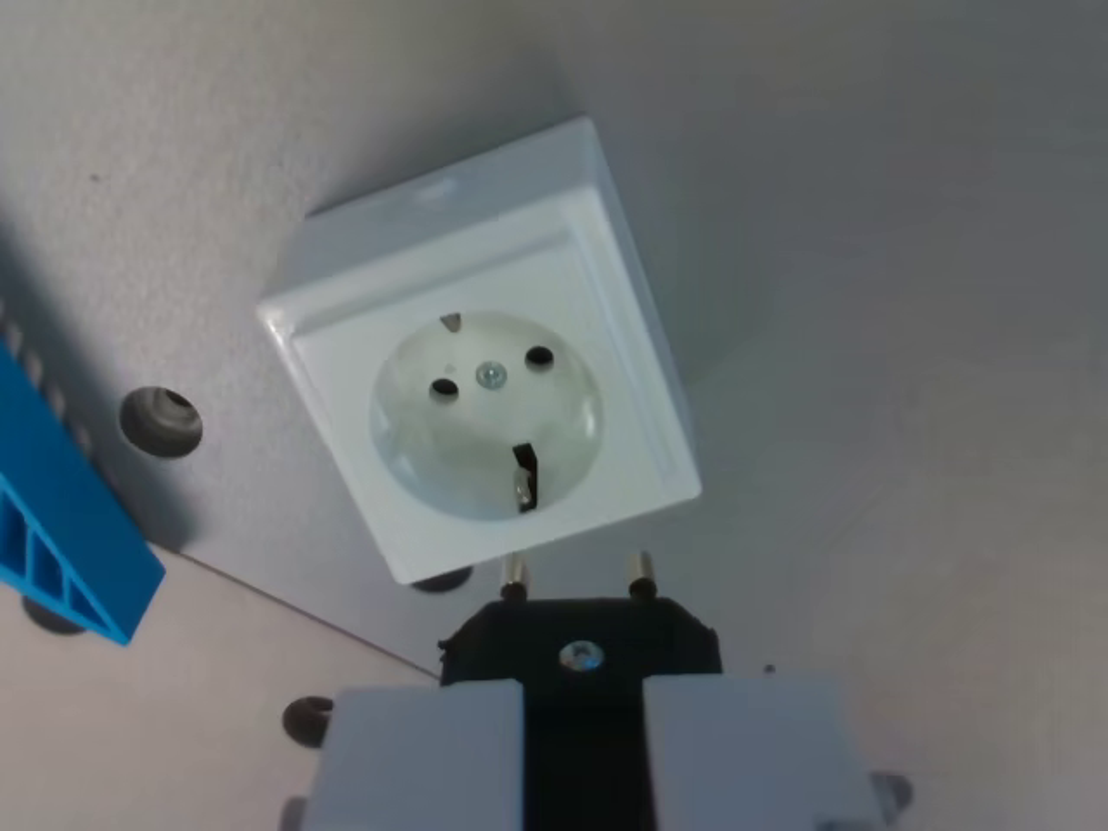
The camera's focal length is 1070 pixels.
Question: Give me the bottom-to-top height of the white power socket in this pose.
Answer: Its top is 2 inches up.

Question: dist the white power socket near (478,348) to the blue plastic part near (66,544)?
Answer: Just about 4 inches.

